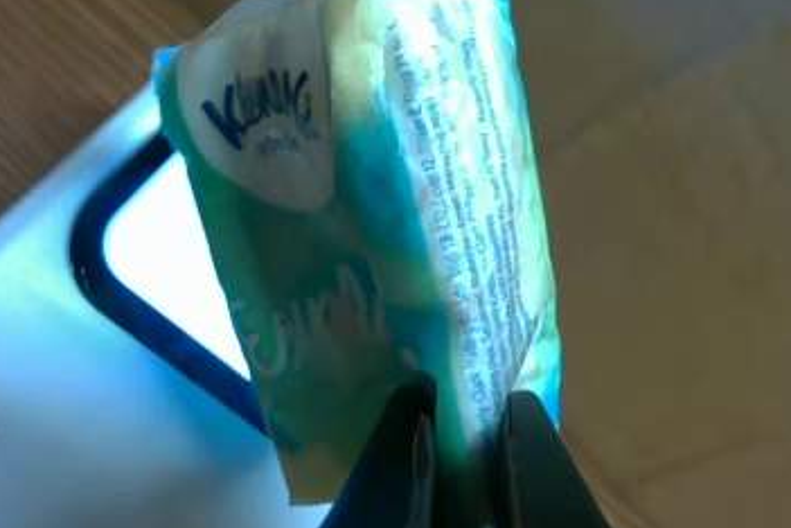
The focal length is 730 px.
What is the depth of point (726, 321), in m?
0.27
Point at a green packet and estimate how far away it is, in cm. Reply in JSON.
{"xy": [341, 98], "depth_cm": 7.8}
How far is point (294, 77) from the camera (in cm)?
8.6
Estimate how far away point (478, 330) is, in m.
0.08
